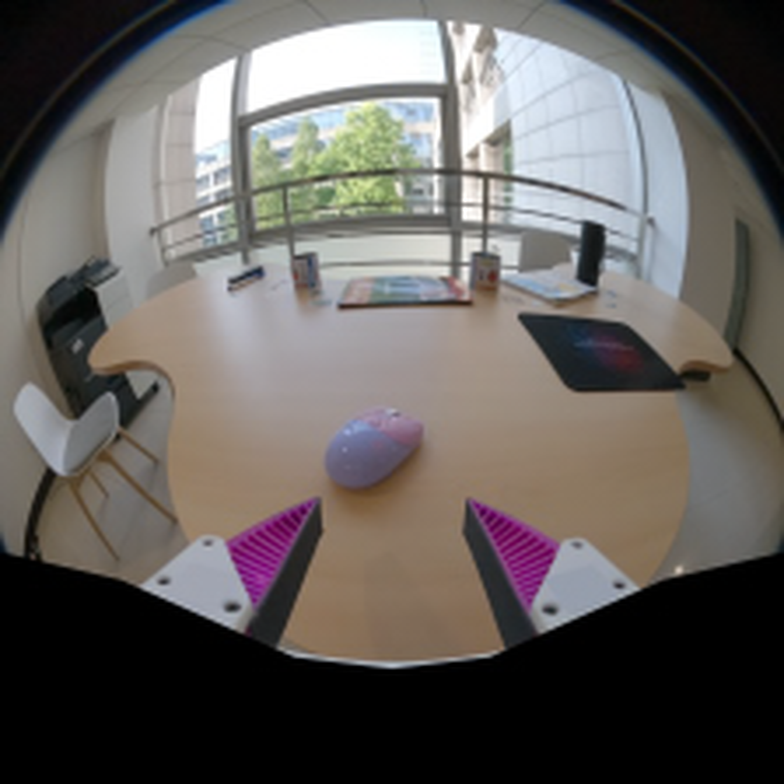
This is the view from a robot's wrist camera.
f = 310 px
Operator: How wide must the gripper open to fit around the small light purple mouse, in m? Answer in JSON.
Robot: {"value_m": 0.055}
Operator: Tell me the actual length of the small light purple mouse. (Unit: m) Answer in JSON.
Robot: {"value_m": 0.081}
